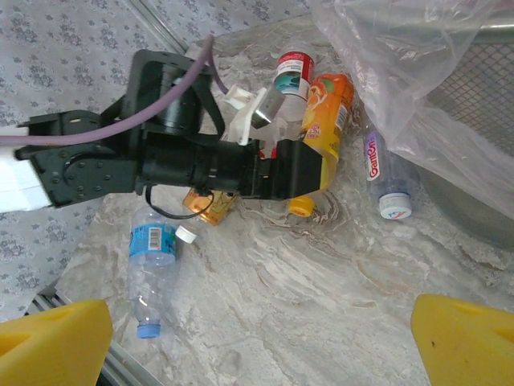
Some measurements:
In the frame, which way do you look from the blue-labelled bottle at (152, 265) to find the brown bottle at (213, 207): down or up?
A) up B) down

A

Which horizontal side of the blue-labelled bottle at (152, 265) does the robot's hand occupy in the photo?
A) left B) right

B

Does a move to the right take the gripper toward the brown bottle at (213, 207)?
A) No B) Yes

A

